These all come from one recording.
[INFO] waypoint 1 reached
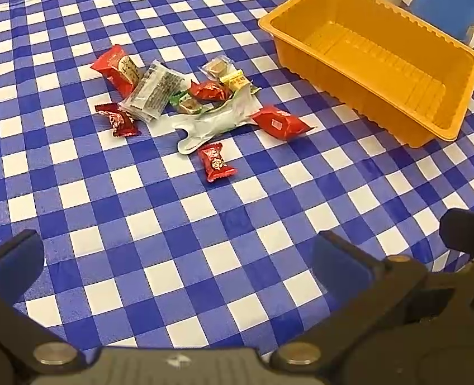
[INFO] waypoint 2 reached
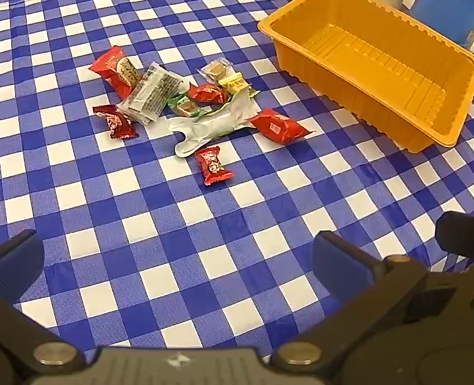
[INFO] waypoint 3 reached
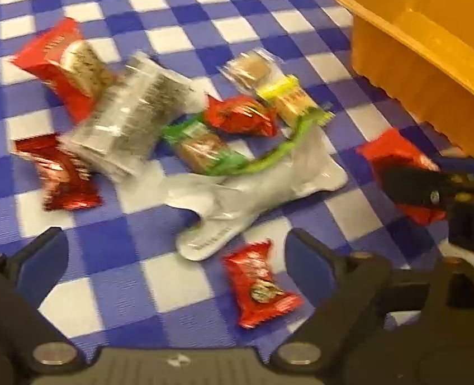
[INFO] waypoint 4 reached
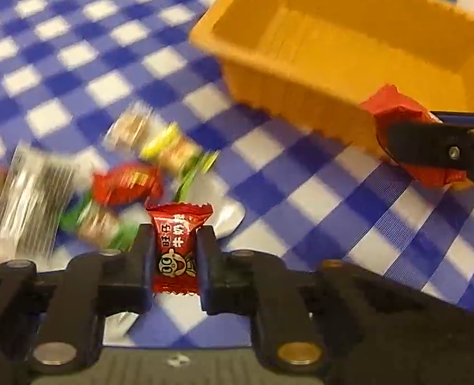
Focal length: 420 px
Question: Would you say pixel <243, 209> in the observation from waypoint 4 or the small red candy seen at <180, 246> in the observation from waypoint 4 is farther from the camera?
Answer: Pixel <243, 209> in the observation from waypoint 4 is more distant.

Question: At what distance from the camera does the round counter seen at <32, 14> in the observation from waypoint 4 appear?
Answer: Estimated at 35.8 centimeters.

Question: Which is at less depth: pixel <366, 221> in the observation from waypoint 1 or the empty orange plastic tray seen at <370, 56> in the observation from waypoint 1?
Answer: Pixel <366, 221> in the observation from waypoint 1 is the nearer one.

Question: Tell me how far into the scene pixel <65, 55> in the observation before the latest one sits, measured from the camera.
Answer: Roughly 21.5 centimeters from the viewpoint.

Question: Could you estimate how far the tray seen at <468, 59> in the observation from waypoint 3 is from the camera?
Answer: Approximately 36.4 centimeters.

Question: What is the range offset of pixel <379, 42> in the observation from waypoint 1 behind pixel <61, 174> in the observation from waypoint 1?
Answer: Around 18.8 centimeters, I think.

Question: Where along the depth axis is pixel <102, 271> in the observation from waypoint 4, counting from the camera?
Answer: I'd say 9.3 centimeters.

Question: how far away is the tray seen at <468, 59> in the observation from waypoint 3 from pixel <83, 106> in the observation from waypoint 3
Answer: I get 36.6 centimeters.

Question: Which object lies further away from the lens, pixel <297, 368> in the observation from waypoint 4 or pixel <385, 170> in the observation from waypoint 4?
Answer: Pixel <385, 170> in the observation from waypoint 4.

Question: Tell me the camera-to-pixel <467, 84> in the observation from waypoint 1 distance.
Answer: 47.3 centimeters, roughly.

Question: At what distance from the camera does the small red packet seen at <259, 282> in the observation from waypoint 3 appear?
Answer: I'd say 19.4 centimeters.

